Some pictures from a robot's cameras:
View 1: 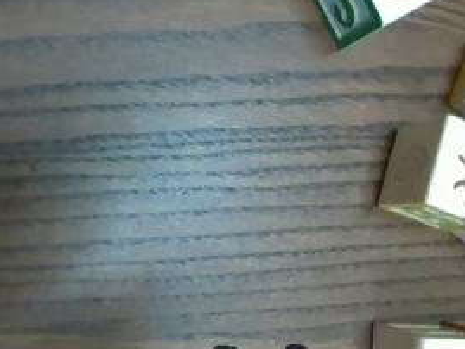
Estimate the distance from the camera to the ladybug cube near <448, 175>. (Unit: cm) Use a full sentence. Measured from the camera, the ladybug cube near <448, 175> is 17.5 cm away.
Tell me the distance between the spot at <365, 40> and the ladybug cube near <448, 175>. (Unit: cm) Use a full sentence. Measured in 3D, the distance from the spot at <365, 40> to the ladybug cube near <448, 175> is 6.1 cm.
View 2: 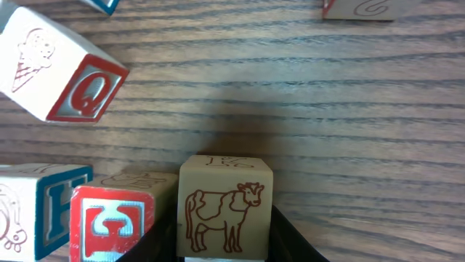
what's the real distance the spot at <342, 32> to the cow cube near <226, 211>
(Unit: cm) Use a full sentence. A straight line from the spot at <342, 32> to the cow cube near <226, 211> would be 8.8 cm long.
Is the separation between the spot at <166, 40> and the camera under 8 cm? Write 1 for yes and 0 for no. 0
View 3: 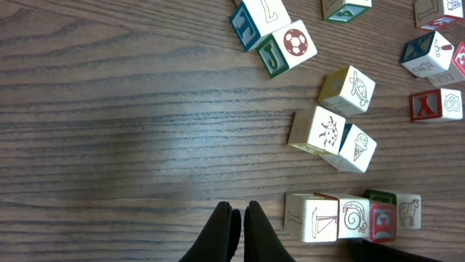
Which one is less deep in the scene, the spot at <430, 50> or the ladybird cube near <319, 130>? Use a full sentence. Of the spot at <430, 50> and the ladybird cube near <319, 130>, the lower depth value goes to the ladybird cube near <319, 130>.
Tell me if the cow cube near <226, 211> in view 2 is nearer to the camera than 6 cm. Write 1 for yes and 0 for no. 0
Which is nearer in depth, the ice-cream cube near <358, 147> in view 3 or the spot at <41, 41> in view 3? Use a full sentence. Depth-wise, of the ice-cream cube near <358, 147> in view 3 and the spot at <41, 41> in view 3, the nearer is the spot at <41, 41> in view 3.
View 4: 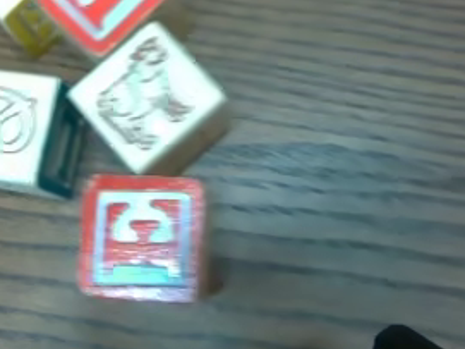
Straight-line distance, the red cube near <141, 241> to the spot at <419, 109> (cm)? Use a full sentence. The distance separating the red cube near <141, 241> and the spot at <419, 109> is roughly 9.1 cm.
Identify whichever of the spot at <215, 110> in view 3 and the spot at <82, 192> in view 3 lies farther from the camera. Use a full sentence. Given the spot at <215, 110> in view 3 and the spot at <82, 192> in view 3, the farther one from the lens is the spot at <215, 110> in view 3.
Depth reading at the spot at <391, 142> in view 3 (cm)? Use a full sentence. The depth of the spot at <391, 142> in view 3 is 24.3 cm.
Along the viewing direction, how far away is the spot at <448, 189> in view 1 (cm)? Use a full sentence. The estimated depth of the spot at <448, 189> in view 1 from the camera is 17.5 cm.
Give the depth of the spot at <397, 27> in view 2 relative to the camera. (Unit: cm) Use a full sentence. The depth of the spot at <397, 27> in view 2 is 10.0 cm.
